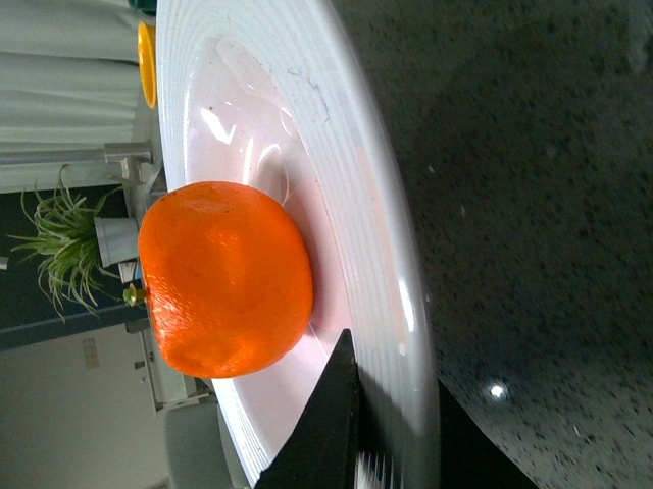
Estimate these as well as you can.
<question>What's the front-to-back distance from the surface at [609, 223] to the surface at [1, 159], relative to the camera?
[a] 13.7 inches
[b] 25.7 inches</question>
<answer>b</answer>
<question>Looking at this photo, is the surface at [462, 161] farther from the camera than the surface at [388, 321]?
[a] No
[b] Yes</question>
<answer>b</answer>
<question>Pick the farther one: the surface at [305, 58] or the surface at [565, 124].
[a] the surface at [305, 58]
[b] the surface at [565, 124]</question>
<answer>b</answer>
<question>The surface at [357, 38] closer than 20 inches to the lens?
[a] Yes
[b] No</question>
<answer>a</answer>
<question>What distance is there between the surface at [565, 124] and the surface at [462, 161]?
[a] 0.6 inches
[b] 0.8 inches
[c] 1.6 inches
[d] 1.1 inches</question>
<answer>c</answer>
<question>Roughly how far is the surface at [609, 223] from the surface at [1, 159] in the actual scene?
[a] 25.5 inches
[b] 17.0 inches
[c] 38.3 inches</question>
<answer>c</answer>
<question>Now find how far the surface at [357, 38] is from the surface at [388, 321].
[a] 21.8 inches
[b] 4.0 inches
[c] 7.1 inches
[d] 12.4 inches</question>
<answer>c</answer>
